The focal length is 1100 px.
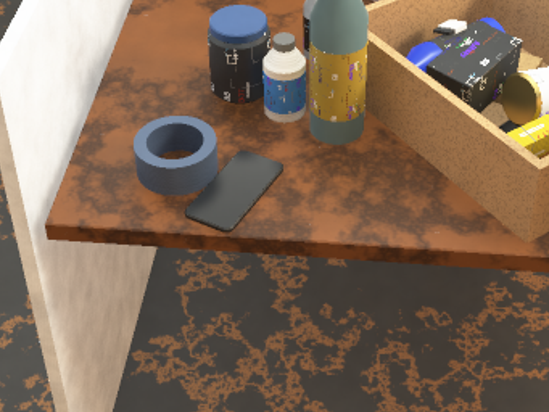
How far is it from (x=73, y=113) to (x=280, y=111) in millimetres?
297

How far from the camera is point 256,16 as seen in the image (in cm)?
153.4

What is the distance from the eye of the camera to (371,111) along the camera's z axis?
1557mm

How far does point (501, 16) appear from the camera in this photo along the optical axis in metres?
1.68

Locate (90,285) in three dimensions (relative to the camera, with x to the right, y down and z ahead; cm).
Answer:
(-28.7, 12.4, 172.7)

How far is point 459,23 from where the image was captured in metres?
1.58

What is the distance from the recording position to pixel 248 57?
1522 millimetres

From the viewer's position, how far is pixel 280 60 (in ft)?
4.88

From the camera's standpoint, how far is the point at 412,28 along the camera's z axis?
161.2 centimetres

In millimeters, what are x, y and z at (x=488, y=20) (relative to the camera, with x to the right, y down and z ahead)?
(315, -273, 1602)

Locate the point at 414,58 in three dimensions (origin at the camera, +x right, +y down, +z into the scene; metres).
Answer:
(0.199, -0.209, 1.550)

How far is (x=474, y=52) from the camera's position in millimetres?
1459

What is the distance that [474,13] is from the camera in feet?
5.49
